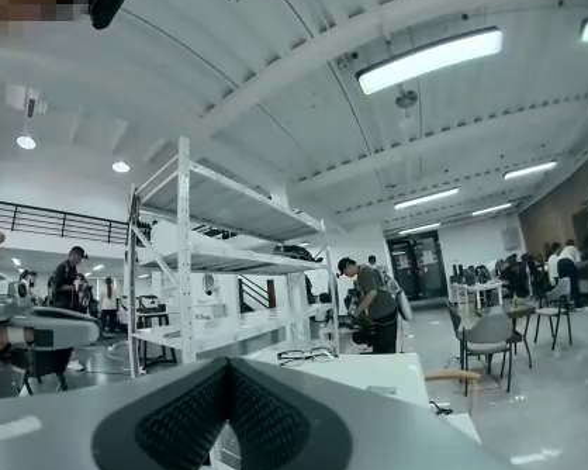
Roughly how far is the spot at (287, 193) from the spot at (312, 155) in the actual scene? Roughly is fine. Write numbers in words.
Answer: two feet
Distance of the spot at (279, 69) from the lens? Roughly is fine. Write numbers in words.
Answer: five feet
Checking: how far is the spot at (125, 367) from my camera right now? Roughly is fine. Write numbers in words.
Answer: six feet
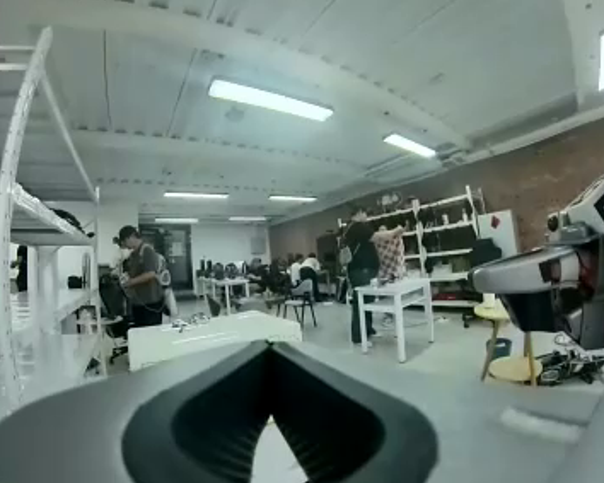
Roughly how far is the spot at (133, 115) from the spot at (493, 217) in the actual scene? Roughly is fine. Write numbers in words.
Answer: sixteen feet
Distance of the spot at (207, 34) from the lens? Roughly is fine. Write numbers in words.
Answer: five feet
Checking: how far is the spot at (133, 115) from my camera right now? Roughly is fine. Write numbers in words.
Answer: eight feet
